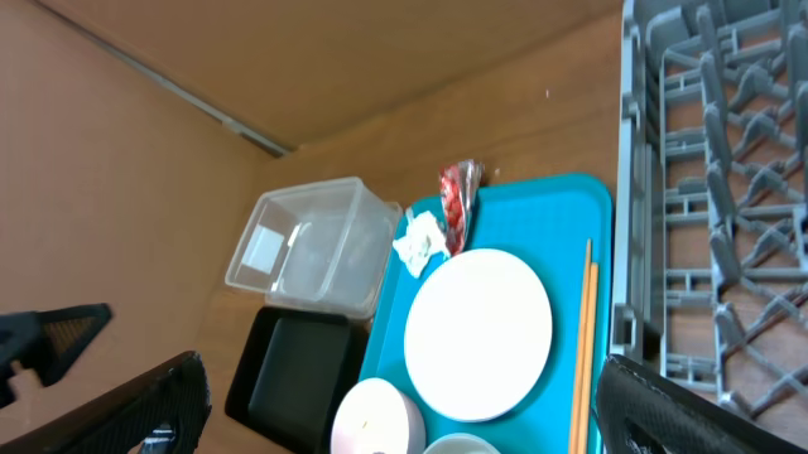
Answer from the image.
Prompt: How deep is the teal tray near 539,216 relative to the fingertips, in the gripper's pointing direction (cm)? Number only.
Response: 36.6

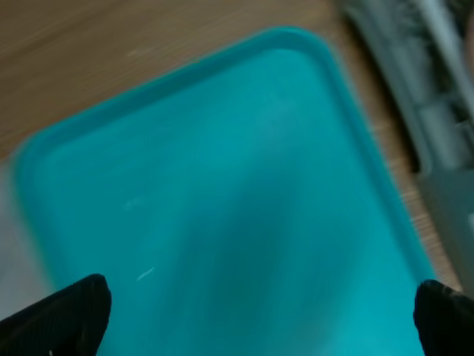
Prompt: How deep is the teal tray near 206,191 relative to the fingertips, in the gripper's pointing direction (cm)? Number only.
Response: 18.3

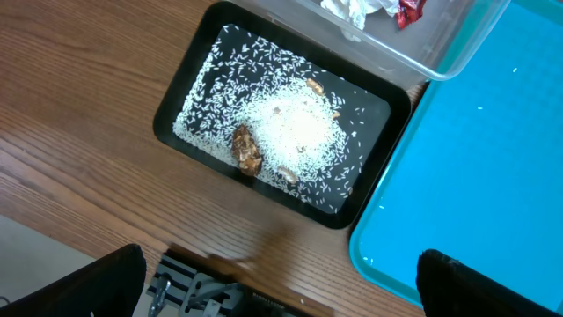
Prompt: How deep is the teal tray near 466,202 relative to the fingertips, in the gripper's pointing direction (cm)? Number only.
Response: 23.8

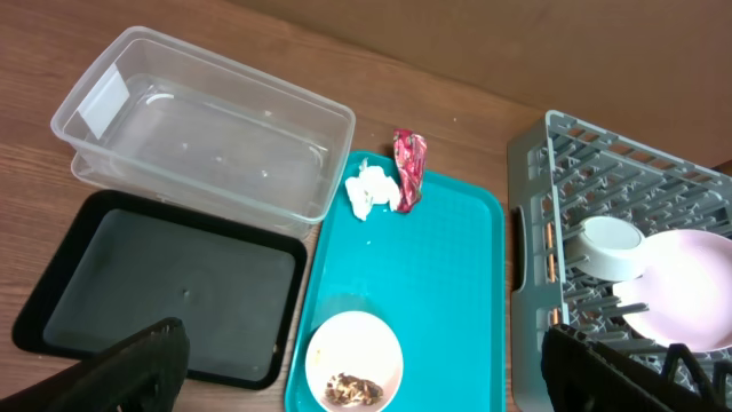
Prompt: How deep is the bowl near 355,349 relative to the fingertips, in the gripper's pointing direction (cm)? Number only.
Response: 27.9

